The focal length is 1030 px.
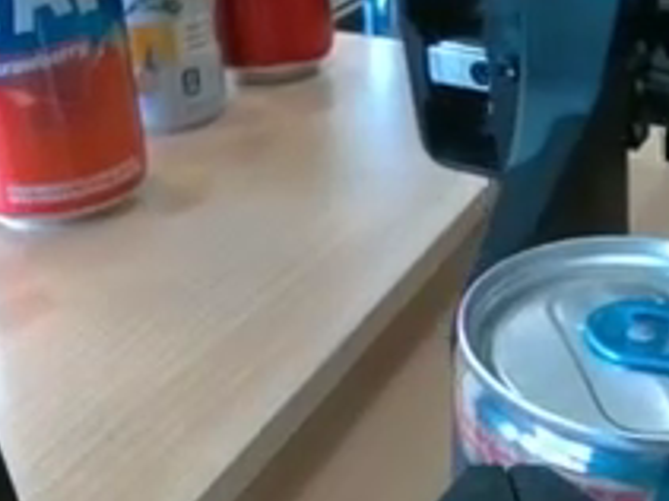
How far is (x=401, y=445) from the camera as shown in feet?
1.075

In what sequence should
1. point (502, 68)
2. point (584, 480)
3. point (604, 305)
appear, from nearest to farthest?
1. point (584, 480)
2. point (604, 305)
3. point (502, 68)

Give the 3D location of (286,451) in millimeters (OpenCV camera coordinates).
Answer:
(-15, 65, 329)

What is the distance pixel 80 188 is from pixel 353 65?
19.2cm

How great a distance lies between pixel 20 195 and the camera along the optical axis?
374 millimetres

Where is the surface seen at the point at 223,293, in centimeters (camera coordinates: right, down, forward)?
(-3.5, 1.4, 33.3)

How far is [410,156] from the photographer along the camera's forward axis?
0.422 meters

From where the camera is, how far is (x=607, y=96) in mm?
186

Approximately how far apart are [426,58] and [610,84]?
0.055m

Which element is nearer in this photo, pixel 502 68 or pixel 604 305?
pixel 604 305

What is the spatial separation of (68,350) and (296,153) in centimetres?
15.4

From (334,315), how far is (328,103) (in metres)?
0.183

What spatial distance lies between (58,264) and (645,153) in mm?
310

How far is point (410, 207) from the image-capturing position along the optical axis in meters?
0.383

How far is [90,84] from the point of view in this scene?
1.202 feet

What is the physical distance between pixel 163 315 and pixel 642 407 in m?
0.216

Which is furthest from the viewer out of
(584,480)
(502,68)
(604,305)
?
(502,68)

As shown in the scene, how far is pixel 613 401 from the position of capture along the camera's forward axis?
0.418 ft

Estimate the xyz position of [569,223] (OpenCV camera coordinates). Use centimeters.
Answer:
(4.1, -0.5, 17.9)

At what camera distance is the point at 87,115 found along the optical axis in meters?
0.369

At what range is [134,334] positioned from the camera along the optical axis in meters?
0.312
